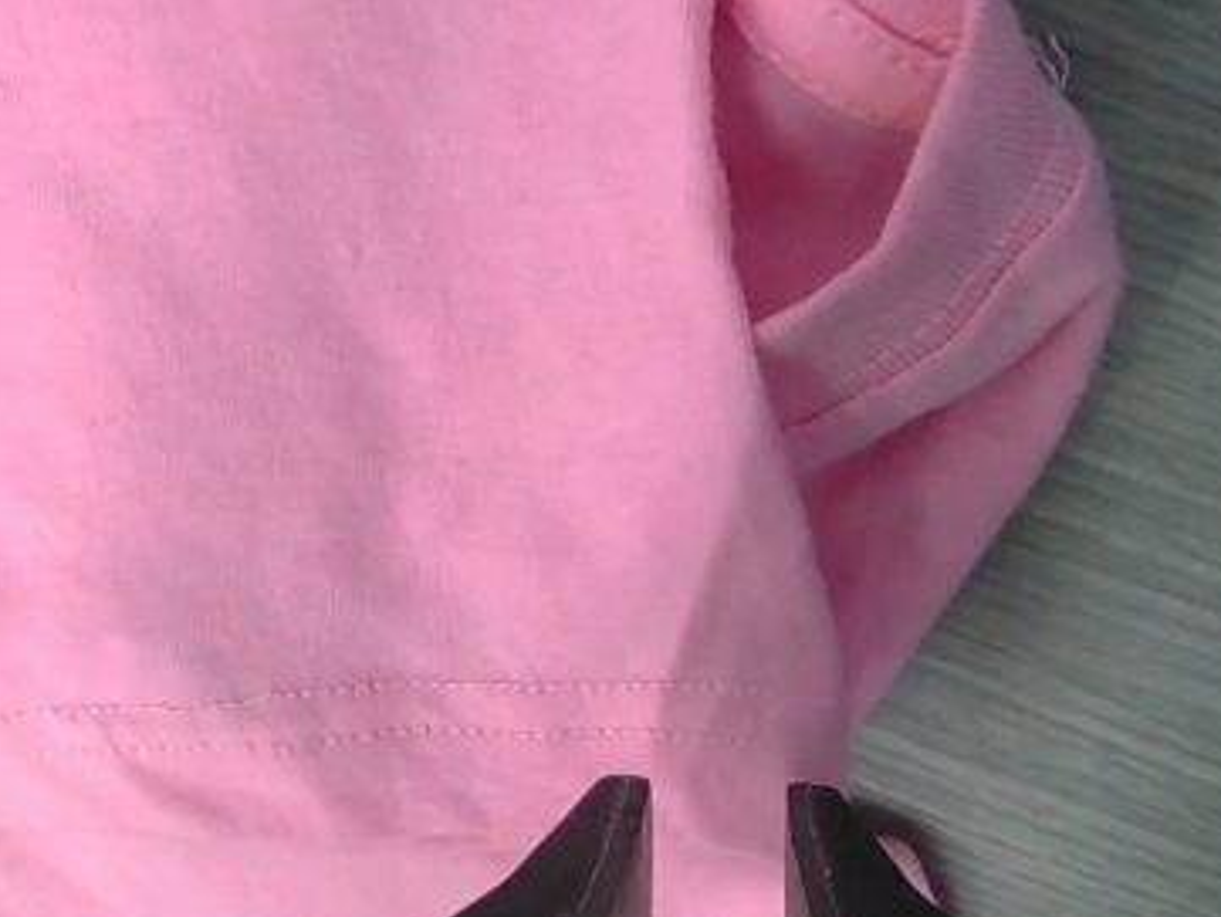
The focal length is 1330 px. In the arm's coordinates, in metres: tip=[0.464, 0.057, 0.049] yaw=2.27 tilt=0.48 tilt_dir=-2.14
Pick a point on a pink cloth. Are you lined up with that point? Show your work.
Pink cloth: at (336, 346)
Going straight down, the gripper lands at: (730, 744)
Gap right in the picture ~ -0.046 m
Gap up in the picture ~ 0.046 m
Picture right, in the arm's axes = (cos(yaw), sin(yaw)) = (cos(2.27), sin(2.27)) = (-0.644, 0.765)
Picture up, in the arm's axes = (-sin(yaw), cos(yaw)) = (-0.765, -0.644)
Move = gap right * picture right + gap up * picture up = -0.046 * (-0.644, 0.765) + 0.046 * (-0.765, -0.644) = (-0.006, -0.065) m
Goal = tip + move = (0.464, 0.057) + (-0.006, -0.065) = (0.458, -0.008) m
Distance to move = sqrt((-0.006)**2 + (-0.065)**2) = 0.065 m
Lined up (within 0.02 m)? 0.065 >= 0.02, so no
